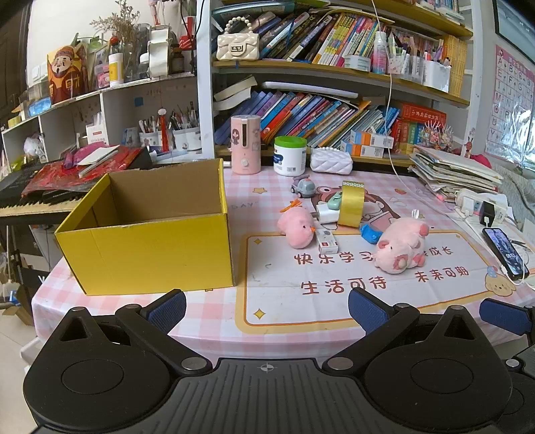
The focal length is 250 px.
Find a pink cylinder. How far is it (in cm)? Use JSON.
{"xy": [244, 125], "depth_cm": 61.9}
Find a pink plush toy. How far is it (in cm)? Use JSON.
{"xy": [400, 246], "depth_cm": 34.3}
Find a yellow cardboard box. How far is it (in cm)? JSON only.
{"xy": [145, 231], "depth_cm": 26.9}
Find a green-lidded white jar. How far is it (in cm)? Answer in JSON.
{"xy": [290, 148], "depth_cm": 64.9}
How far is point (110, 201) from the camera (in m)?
0.422
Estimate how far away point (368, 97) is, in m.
0.763
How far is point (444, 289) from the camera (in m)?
0.333
